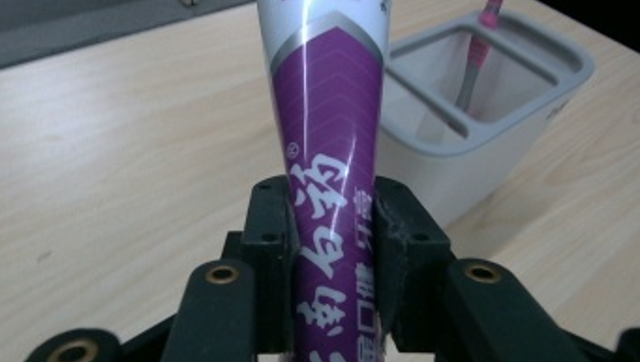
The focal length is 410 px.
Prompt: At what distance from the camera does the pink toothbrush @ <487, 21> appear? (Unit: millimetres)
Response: 257

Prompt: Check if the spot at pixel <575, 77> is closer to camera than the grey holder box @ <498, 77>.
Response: Yep.

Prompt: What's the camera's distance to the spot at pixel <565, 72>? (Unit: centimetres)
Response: 24.3

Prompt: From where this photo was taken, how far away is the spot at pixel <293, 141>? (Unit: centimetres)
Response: 8.6

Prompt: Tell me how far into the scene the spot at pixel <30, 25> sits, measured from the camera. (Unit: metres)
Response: 1.374

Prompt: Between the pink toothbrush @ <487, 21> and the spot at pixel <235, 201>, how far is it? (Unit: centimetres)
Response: 19.9

